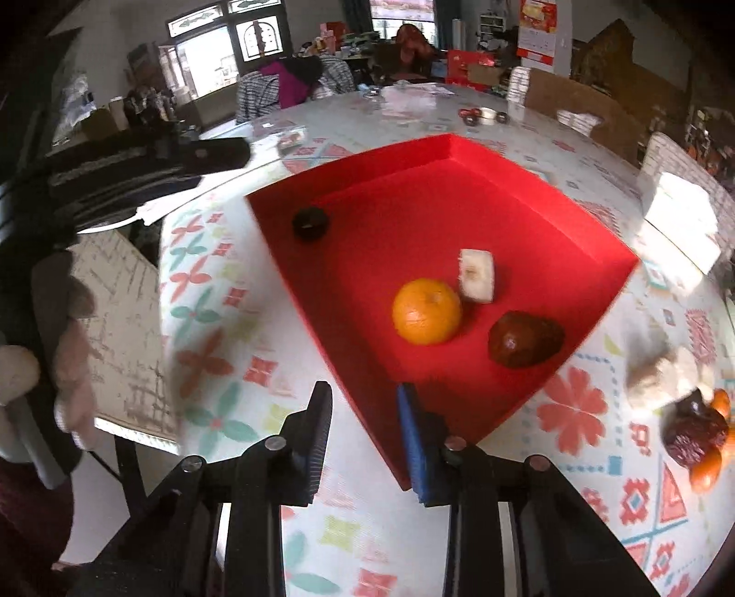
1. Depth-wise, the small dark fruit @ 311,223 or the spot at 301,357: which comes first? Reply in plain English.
The small dark fruit @ 311,223 and the spot at 301,357 differ in depth, and the closer of them is the spot at 301,357.
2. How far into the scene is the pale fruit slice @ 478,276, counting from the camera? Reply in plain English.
The camera depth at the pale fruit slice @ 478,276 is 15.3 cm.
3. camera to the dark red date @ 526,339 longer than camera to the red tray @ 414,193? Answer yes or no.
No.
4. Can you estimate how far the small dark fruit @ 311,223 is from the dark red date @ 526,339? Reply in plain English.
The straight-line distance between the dark red date @ 526,339 and the small dark fruit @ 311,223 is 16.6 cm.
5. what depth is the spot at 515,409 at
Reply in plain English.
The spot at 515,409 sits 11.4 cm from the camera.
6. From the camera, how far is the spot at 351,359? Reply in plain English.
The camera depth at the spot at 351,359 is 15.3 cm.
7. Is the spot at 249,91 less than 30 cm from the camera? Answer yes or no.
No.
